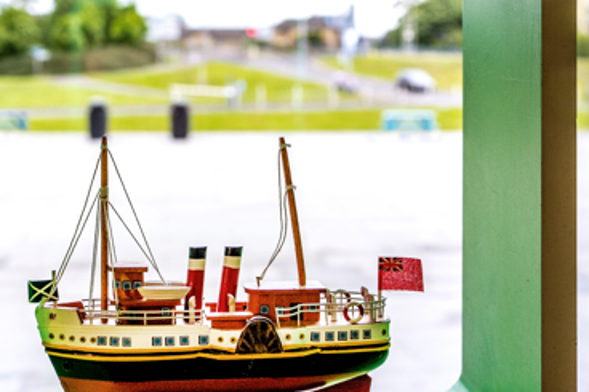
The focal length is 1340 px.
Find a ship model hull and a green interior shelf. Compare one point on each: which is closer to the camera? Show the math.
Ship model hull: pixel (205, 330), depth ≈ 56.5 cm
Green interior shelf: pixel (492, 189), depth ≈ 62.3 cm
Depths: 56.5 < 62.3
Closer: ship model hull
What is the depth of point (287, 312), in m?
0.57
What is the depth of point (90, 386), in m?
0.57
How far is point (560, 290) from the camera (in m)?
0.54
